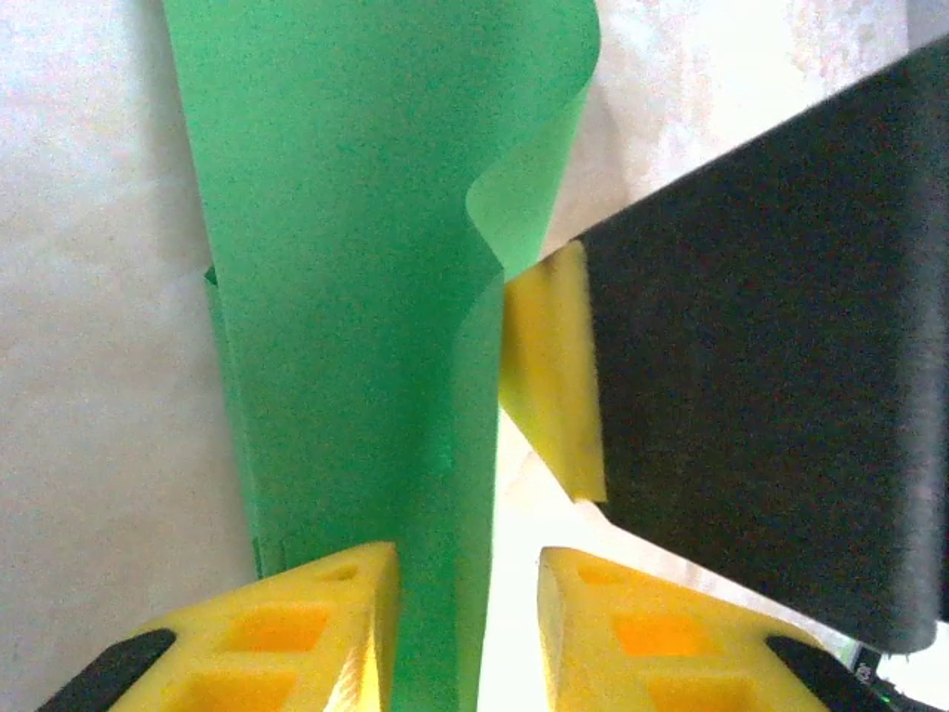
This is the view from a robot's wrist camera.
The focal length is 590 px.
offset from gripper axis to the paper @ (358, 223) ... left: 0.8in; up: 1.9in
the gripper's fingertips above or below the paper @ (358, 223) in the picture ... below
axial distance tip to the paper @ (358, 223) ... 1.3in
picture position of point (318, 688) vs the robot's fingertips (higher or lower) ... lower
